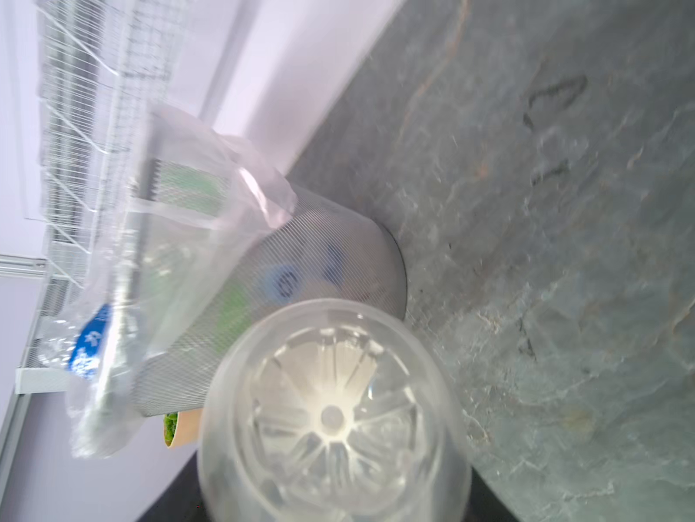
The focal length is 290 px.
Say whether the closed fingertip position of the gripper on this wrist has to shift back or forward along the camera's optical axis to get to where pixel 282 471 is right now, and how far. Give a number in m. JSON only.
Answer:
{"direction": "back", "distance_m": 0.029}

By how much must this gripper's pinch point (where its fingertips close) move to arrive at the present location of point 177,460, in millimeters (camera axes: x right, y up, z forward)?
(-397, -393, 581)

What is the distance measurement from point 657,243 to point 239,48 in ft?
1.842

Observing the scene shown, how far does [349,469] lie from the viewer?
0.224 ft

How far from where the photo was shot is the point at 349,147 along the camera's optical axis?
1.569 ft

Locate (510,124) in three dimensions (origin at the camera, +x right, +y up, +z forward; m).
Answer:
(0.158, 0.125, 0.295)

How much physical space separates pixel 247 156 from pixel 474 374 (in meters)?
0.268

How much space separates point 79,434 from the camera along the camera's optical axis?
179 millimetres

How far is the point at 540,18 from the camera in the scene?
288 mm

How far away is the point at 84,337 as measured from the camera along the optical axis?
0.828ft

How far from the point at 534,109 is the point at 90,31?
0.570 metres

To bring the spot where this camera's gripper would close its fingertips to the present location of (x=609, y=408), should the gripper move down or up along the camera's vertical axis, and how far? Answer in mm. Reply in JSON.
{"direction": "down", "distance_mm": 48}

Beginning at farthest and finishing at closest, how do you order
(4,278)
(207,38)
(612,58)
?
1. (4,278)
2. (207,38)
3. (612,58)

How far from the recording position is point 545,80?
0.911 ft

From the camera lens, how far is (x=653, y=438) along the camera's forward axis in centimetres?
20.5

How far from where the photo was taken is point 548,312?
0.253 m

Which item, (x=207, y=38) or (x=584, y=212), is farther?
(x=207, y=38)

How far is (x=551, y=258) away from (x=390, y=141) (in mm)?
244

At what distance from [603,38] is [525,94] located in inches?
2.33

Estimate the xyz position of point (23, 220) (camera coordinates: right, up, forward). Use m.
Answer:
(-0.693, 0.081, 0.569)

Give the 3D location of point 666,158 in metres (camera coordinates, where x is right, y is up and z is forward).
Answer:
(0.218, 0.066, 0.216)

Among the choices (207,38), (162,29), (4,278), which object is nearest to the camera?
(162,29)

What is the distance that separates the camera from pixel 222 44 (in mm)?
450

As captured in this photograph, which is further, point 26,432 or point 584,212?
point 26,432

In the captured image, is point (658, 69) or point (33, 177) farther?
point (33, 177)

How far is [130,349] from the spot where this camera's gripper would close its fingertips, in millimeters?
130

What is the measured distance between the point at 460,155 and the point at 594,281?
0.548ft
